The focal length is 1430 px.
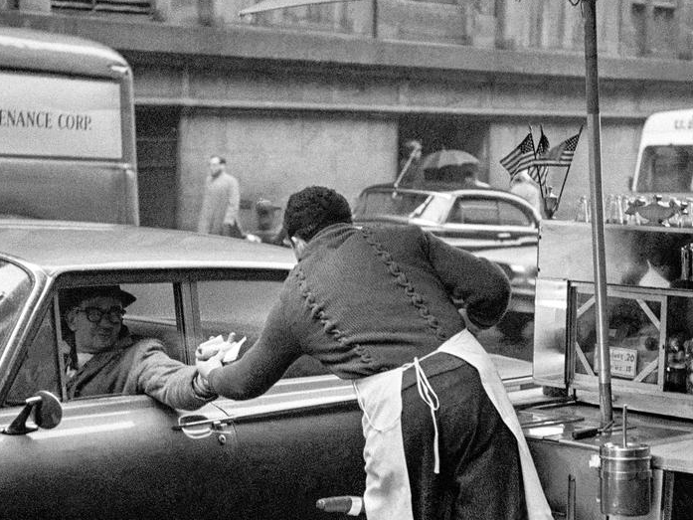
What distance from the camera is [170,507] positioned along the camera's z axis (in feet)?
15.4

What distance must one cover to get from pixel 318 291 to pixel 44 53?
8.48m

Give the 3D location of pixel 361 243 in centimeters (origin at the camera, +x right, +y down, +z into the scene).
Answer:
(4, -5, 401)

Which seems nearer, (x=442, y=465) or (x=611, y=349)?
(x=442, y=465)

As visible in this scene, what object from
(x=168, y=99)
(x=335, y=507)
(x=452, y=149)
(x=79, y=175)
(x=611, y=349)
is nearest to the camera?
(x=335, y=507)

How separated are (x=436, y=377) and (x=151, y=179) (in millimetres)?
15494

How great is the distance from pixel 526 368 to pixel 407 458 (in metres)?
2.30

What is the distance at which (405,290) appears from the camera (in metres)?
3.94

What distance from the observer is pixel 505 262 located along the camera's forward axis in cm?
1284

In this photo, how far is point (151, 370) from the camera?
4743 mm

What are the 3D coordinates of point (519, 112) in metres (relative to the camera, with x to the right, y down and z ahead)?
(2.75, -2.34, 22.69)

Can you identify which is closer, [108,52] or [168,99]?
[108,52]

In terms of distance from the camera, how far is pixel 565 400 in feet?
15.4

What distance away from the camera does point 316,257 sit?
4019 millimetres

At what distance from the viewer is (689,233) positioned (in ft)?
13.9

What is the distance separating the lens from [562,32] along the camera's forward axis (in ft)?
76.5

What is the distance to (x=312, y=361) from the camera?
5.43m

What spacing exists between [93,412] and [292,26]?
15563 mm

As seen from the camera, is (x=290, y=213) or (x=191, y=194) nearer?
(x=290, y=213)

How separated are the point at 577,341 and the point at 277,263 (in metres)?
1.22

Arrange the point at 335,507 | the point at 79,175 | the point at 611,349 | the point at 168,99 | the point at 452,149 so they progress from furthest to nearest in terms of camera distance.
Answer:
the point at 452,149, the point at 168,99, the point at 79,175, the point at 611,349, the point at 335,507

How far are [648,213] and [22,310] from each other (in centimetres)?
199

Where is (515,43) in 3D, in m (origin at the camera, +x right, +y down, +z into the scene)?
(2.68, -3.43, 22.66)
